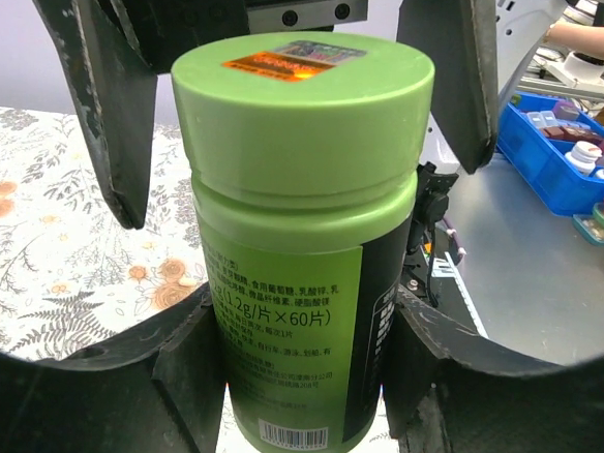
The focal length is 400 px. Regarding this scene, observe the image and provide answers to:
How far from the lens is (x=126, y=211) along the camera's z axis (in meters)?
0.097

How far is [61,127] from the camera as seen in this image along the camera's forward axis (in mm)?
655

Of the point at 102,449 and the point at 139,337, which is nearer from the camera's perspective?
the point at 102,449

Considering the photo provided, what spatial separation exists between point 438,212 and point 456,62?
403 mm

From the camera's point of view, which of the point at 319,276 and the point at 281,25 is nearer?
the point at 319,276

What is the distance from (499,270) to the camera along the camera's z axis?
577 mm

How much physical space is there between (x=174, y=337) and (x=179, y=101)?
4.8cm

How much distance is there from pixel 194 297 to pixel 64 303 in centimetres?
38.9

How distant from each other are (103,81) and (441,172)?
0.414 metres

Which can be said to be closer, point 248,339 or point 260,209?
point 260,209

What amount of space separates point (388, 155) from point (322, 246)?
2.0 cm

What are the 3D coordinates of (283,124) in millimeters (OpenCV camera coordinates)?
(-3, -15, 60)

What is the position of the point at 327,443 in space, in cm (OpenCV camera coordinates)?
(0.7, 6.0, 11.0)

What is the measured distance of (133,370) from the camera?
0.063 m

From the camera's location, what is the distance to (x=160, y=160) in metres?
0.634

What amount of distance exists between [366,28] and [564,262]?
493mm

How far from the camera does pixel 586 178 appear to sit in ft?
2.122

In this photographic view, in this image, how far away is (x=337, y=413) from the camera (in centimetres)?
10.4

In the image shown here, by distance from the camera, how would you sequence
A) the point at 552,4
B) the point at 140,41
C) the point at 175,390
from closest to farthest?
1. the point at 175,390
2. the point at 140,41
3. the point at 552,4

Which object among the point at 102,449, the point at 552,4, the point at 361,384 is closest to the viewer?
the point at 102,449

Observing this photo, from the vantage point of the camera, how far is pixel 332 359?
0.091m

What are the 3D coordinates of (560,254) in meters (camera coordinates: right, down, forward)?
(0.409, 0.045, 0.626)

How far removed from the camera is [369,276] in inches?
3.22
